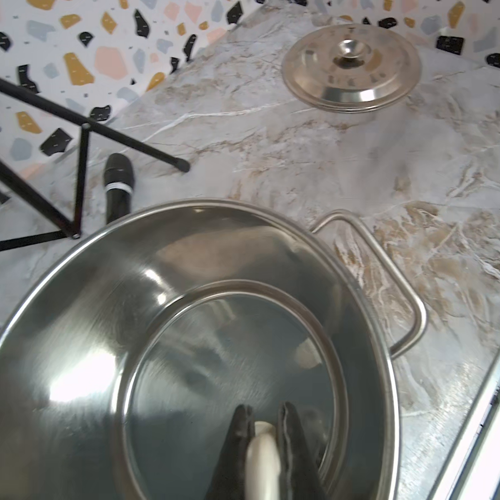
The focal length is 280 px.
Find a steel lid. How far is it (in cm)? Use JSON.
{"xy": [351, 66], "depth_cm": 53.4}
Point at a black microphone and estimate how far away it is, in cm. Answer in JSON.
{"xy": [118, 174], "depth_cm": 42.7}
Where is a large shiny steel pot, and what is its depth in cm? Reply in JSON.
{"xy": [201, 309], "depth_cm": 36.1}
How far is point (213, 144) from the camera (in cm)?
49.4
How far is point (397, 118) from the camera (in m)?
0.489
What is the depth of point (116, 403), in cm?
30.4
